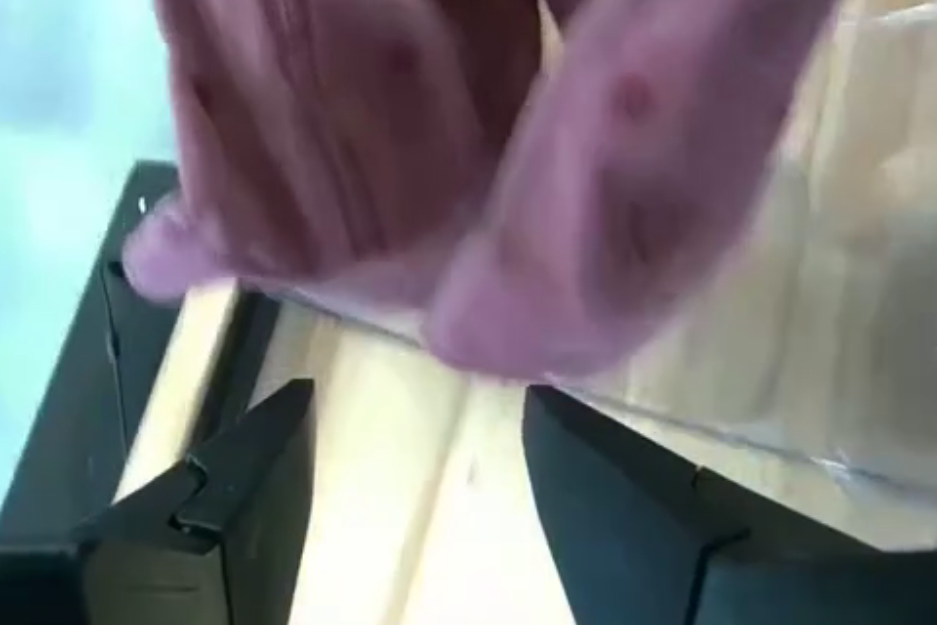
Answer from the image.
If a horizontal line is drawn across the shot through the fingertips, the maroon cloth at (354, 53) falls above it.
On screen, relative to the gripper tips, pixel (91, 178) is higher.
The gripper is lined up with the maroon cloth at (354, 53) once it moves 2 cm to the left and 6 cm up.
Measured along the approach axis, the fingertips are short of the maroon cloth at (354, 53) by 6 cm.
